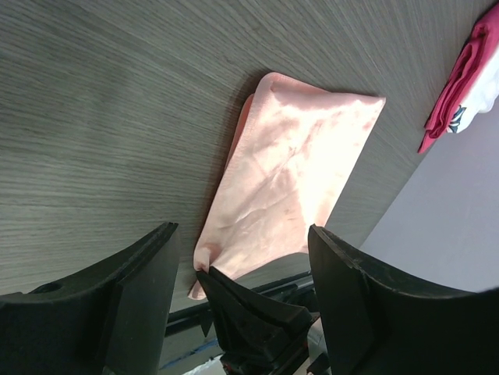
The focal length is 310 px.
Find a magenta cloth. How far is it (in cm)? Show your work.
Pixel: (480, 46)
Endpoints: (450, 74), (472, 85)
Size in the image = sqrt((472 - 450)^2 + (85 - 74)^2) = 25 px
Real size ≈ 4.0 cm
Depth = focal length * real size / size in the image = 310 * 4.0 / 25 = 49.6 cm
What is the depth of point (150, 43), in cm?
15.6
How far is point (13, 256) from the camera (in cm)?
16.9
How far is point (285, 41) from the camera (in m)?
0.222
